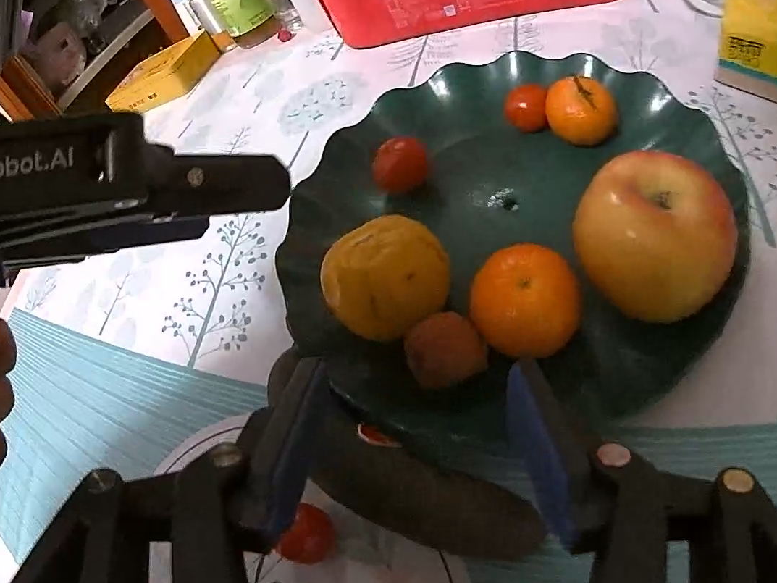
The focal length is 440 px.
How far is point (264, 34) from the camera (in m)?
0.52
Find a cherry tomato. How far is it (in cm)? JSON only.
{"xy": [305, 532], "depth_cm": 14.8}
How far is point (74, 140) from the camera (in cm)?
6.8
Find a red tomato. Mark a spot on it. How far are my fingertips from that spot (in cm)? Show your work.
Where the fingertips would meet: pixel (420, 375), depth ≈ 12.9 cm
Red tomato: pixel (400, 164), depth ≈ 23.8 cm
Forward = object depth - fingertip depth = 23.8 - 12.9 = 10.9 cm
Right of the fingertips ≈ -1.0 cm
Down from the fingertips ≈ -8.5 cm
Total distance = √(forward² + right² + down²) = √(10.9² + (-1.0)² + (-8.5)²) = 13.9 cm
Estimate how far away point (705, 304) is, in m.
0.14
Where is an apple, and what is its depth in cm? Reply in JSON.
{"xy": [654, 232], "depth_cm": 13.3}
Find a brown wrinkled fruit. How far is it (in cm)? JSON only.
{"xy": [444, 348], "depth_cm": 16.4}
